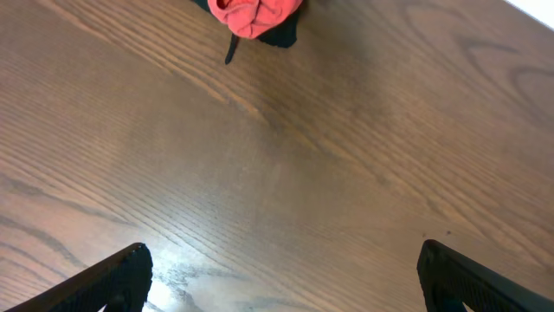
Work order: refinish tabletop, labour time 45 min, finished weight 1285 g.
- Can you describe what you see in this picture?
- A mostly bare brown wood-grain surface has a red and black fabric-like item at its top edge, with two black gripper fingers in the lower corners.
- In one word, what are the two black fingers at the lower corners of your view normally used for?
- Gripping
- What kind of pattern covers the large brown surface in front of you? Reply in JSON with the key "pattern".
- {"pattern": "wood grain"}
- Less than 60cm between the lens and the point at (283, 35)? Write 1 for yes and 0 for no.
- 1
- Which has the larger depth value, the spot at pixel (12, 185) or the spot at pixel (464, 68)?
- the spot at pixel (464, 68)
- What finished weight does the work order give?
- The finished weight is 1285 g.
